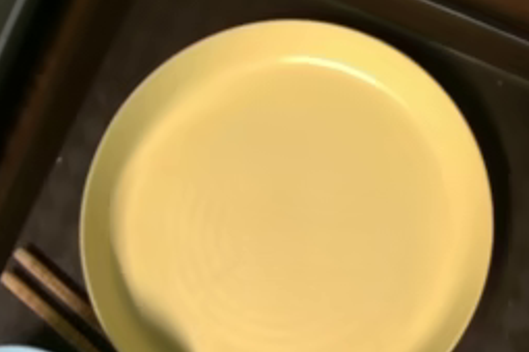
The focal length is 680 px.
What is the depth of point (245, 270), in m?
0.321
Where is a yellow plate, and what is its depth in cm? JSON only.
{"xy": [287, 206], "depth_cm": 31.7}
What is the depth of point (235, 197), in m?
0.322
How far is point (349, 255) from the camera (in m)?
0.309
